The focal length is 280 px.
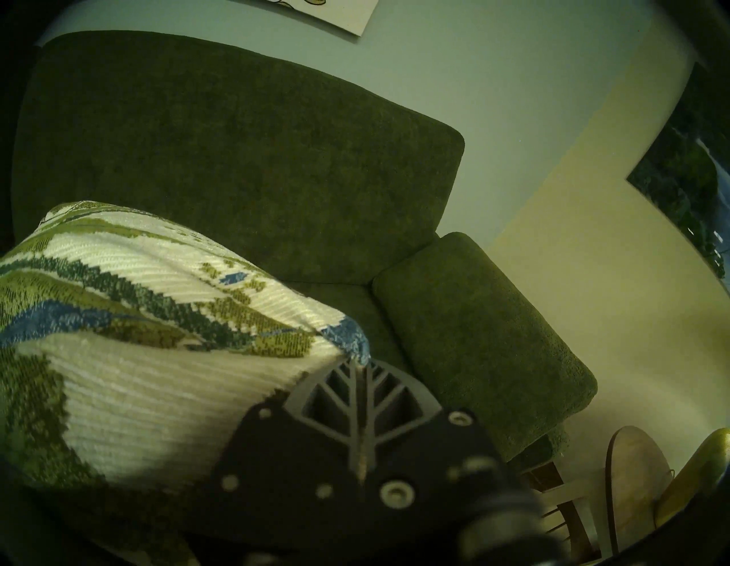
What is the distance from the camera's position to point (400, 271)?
67.7cm

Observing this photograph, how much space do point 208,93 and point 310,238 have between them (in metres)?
0.326

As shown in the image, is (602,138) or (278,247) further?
(602,138)

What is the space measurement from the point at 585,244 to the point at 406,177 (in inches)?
43.95

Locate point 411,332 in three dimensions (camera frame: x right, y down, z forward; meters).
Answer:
(0.101, 0.103, 0.590)

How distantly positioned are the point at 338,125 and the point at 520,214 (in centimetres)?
135.6

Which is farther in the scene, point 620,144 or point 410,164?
point 620,144

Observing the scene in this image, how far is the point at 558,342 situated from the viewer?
0.485 meters

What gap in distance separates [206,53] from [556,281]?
5.251 ft

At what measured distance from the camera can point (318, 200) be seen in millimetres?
562

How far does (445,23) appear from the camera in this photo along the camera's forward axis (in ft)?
2.302

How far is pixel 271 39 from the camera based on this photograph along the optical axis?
2.047ft

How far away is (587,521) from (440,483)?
178.5 cm

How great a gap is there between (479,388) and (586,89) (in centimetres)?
142.4

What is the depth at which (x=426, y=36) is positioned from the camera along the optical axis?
72.4 cm

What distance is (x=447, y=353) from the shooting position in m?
0.527

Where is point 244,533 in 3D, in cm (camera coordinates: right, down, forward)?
(-2.2, 4.5, 4.2)

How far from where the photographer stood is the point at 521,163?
123.2 centimetres

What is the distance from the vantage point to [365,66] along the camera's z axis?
75.5cm

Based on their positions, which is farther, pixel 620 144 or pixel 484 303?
pixel 620 144

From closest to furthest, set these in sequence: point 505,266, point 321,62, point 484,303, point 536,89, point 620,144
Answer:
point 484,303 → point 321,62 → point 536,89 → point 620,144 → point 505,266

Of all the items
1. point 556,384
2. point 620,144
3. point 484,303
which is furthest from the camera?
point 620,144

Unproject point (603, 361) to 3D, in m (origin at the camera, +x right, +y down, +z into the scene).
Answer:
(1.090, 0.352, 1.106)
